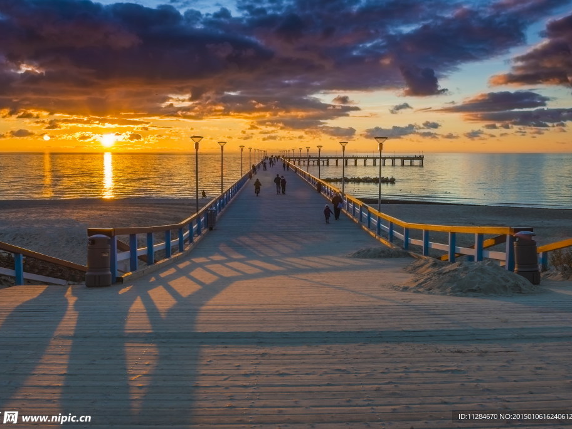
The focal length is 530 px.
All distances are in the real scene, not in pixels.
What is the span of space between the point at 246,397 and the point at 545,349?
2.78 metres

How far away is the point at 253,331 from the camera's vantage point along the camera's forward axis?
17.8ft

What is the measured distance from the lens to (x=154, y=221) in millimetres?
35835

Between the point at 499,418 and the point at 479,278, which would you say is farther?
the point at 479,278

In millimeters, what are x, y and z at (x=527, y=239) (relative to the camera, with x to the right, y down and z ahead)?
(3722, 392, 8255)

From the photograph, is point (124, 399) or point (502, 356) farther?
point (502, 356)

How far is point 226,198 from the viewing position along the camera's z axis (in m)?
27.1

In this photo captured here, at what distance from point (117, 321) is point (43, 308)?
116cm

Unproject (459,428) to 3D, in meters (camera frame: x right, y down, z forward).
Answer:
(1.12, 1.39, 3.47)

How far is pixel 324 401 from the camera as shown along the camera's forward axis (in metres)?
3.86

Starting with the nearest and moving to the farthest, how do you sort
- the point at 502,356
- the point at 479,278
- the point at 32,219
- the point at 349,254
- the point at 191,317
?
the point at 502,356 → the point at 191,317 → the point at 479,278 → the point at 349,254 → the point at 32,219

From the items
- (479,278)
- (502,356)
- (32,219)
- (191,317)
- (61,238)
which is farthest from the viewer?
(32,219)

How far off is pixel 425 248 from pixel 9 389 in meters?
10.6

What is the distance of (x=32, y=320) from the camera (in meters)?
5.77

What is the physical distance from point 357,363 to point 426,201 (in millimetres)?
59448

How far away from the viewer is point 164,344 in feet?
16.6

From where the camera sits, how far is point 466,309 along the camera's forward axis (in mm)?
6213

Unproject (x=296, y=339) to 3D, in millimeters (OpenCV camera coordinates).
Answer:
(100, 1216, 5185)

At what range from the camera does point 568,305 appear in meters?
6.37

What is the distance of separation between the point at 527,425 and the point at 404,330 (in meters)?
1.95

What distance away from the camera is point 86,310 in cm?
629

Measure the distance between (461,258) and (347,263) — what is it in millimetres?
9553

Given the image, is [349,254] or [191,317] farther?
[349,254]
